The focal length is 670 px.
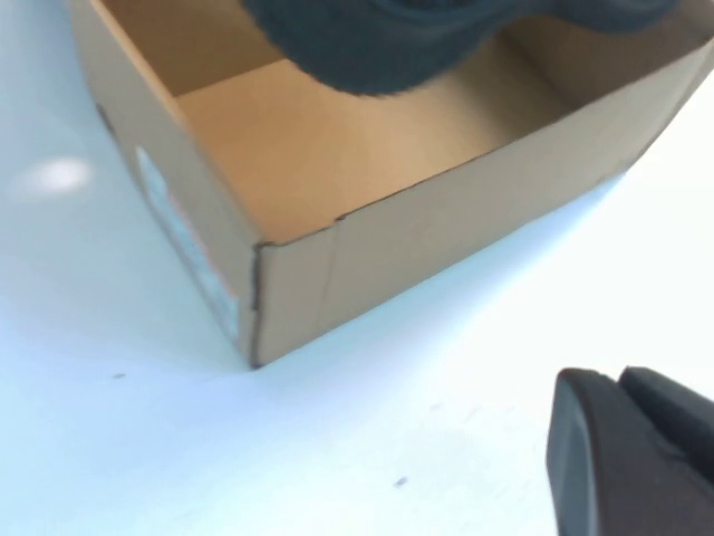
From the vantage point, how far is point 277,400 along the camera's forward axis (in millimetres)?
376

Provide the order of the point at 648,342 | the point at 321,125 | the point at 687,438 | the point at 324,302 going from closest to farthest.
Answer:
the point at 687,438 → the point at 324,302 → the point at 648,342 → the point at 321,125

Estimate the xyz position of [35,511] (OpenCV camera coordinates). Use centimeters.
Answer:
(-15.4, 11.1, 33.1)

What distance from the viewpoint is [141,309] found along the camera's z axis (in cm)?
39.4

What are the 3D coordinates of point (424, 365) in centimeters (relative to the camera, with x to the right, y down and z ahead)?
(4.2, 4.9, 39.8)

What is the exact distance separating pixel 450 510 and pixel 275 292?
15.2 cm

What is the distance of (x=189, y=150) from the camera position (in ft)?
0.986

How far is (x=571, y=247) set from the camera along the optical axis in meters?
0.455

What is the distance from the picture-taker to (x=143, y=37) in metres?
0.424

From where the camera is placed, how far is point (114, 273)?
1.327 ft

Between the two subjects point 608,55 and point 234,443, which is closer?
point 234,443

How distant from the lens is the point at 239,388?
377 millimetres

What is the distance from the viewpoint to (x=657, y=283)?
449 mm

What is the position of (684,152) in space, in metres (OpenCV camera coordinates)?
(0.248, -0.098, 0.513)

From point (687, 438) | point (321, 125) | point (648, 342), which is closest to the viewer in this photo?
point (687, 438)

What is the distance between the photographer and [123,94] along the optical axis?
1.172 ft

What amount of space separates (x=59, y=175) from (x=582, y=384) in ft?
1.342

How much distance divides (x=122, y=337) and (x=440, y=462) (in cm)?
19.0

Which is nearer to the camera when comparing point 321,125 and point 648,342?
point 648,342

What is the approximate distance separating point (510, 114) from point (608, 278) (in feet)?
0.476

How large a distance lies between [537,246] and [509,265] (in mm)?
27

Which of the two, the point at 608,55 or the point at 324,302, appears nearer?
the point at 324,302

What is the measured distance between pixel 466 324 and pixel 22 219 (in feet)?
0.915
